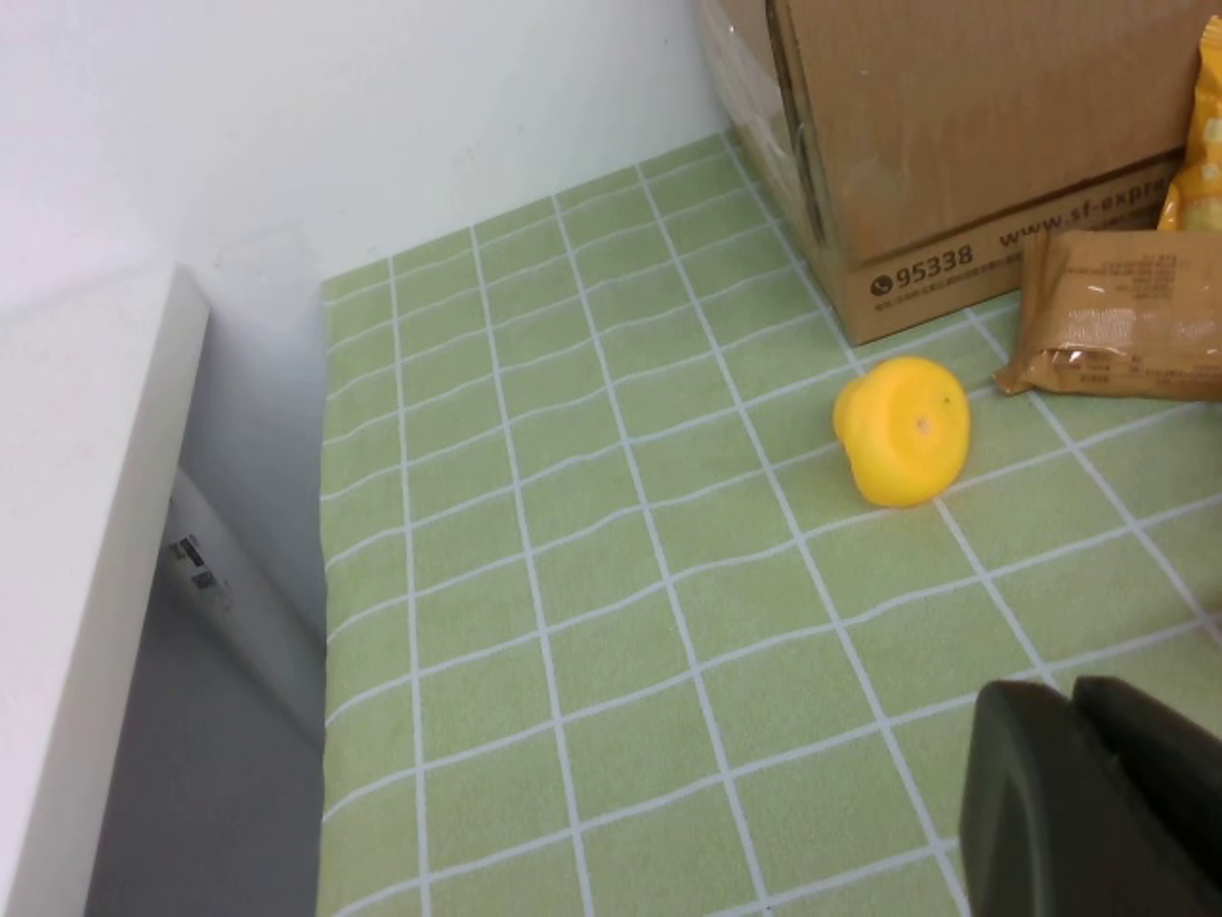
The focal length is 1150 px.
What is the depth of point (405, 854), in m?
0.343
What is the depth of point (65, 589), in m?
0.426
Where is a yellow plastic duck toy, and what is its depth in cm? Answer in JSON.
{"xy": [902, 430], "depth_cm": 36.7}
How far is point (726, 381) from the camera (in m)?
0.453
